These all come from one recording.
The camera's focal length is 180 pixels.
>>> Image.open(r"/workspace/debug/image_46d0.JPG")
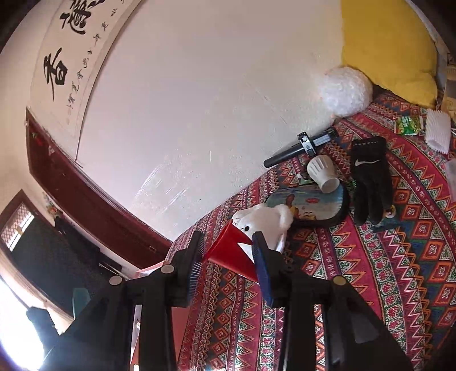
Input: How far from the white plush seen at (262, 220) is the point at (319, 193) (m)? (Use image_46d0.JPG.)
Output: 0.141m
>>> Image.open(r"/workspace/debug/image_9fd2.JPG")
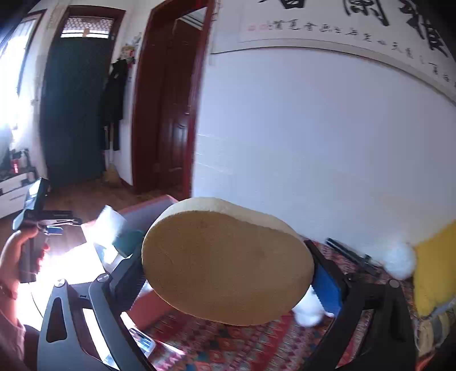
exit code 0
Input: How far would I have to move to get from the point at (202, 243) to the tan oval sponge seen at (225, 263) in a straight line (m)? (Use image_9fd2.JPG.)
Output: 0.016m
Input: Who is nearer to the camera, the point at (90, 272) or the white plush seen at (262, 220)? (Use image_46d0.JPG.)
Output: The white plush seen at (262, 220)
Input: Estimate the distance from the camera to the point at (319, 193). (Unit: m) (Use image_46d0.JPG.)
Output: 0.337m
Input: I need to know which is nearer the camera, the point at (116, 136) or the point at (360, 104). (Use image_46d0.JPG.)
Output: The point at (360, 104)
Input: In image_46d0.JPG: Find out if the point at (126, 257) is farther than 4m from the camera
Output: No
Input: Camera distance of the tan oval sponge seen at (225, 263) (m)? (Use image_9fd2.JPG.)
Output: 0.082m
